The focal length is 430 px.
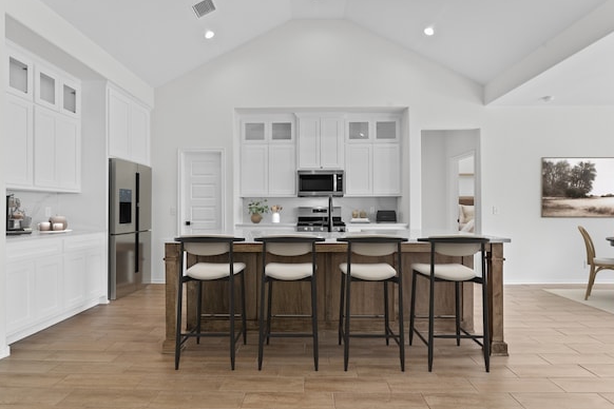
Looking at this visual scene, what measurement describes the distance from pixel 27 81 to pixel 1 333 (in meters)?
2.38

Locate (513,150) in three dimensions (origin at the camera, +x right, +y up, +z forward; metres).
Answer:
(3.08, 0.81, 6.44)

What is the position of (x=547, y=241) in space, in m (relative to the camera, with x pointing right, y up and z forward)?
(3.58, -0.56, 6.42)

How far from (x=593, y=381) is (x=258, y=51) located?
5.72 metres

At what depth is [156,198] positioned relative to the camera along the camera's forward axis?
6.47m

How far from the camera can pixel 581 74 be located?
4.96 meters

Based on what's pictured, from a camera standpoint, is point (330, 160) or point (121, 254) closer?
point (121, 254)

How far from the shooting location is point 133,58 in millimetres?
5406

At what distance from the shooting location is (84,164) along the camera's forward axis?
5.03 meters

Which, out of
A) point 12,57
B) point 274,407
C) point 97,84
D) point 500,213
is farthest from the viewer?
point 500,213

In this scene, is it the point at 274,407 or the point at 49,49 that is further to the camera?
the point at 49,49

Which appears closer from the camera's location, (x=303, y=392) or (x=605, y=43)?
(x=303, y=392)

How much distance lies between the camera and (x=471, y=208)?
9.05 metres

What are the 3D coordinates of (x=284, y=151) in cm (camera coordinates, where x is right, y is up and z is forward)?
(-36, 84, 673)

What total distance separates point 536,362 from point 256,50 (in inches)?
214

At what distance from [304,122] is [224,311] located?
3808mm

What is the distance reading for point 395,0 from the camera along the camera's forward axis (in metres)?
5.44

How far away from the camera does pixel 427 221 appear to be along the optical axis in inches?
325

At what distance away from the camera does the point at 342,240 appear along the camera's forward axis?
10.1 ft

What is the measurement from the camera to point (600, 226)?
6.45 metres

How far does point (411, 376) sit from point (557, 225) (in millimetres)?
4775

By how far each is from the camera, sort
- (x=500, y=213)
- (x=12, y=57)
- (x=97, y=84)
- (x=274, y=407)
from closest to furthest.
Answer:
(x=274, y=407)
(x=12, y=57)
(x=97, y=84)
(x=500, y=213)

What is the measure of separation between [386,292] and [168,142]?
4.49 m
